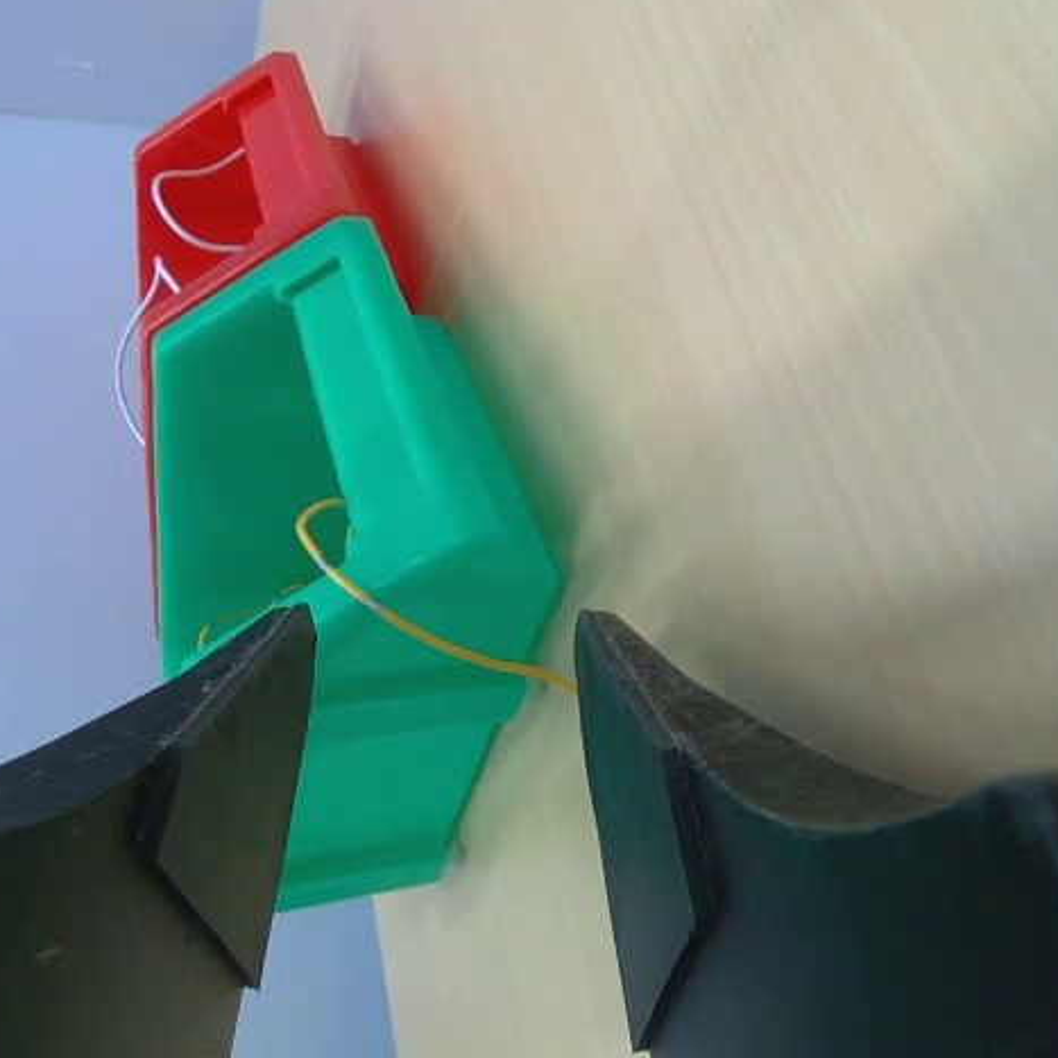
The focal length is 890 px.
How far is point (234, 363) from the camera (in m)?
0.233
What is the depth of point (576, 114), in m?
0.175
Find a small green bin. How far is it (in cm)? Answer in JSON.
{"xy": [302, 343], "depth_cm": 21.4}
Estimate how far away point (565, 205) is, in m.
0.181
